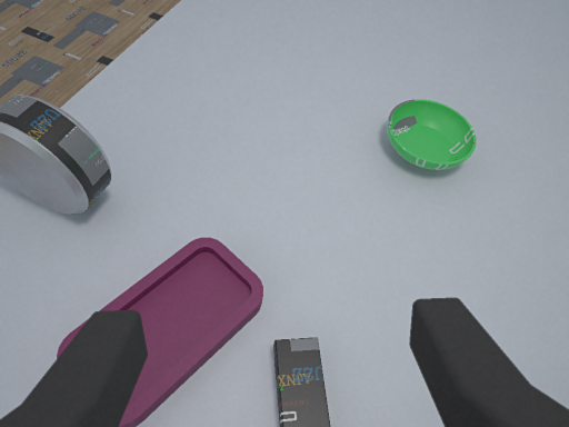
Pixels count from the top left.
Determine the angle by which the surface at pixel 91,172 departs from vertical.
~13 deg
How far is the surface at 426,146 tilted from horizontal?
~0 deg
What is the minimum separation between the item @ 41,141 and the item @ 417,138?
~23.1 cm
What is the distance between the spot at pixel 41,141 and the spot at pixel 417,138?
~30.9 cm
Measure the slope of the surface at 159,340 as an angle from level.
~0 deg
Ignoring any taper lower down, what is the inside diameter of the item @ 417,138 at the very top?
~7.5 cm
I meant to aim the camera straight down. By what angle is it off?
~35 deg
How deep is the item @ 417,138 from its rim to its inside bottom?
~1.9 cm
